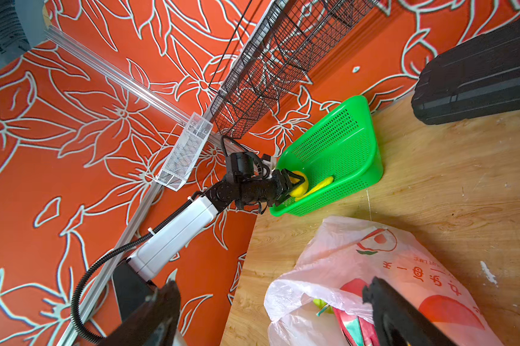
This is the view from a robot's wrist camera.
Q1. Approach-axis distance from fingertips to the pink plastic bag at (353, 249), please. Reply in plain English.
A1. Along the tool axis, the pink plastic bag at (353, 249) sits beyond the tool tip by 18.0 centimetres.

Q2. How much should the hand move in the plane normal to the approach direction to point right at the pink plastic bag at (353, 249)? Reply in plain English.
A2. The sideways and vertical offset from the gripper's axis to the pink plastic bag at (353, 249) is 13.0 centimetres to the right and 16.4 centimetres down.

